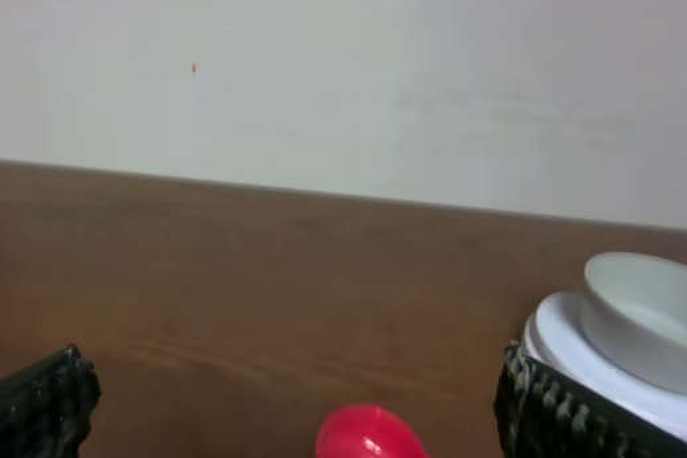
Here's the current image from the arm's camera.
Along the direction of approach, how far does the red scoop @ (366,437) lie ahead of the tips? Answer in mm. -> 108 millimeters
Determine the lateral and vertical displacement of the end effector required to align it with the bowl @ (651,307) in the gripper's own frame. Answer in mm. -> right 277 millimeters, down 132 millimeters
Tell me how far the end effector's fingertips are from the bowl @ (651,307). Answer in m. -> 0.368 meters
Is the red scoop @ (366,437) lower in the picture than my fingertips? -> yes
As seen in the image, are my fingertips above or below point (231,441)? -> above
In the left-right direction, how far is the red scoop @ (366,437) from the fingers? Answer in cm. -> right 4.1 centimeters
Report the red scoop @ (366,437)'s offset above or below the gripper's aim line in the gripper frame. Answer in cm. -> down 15.9 centimeters
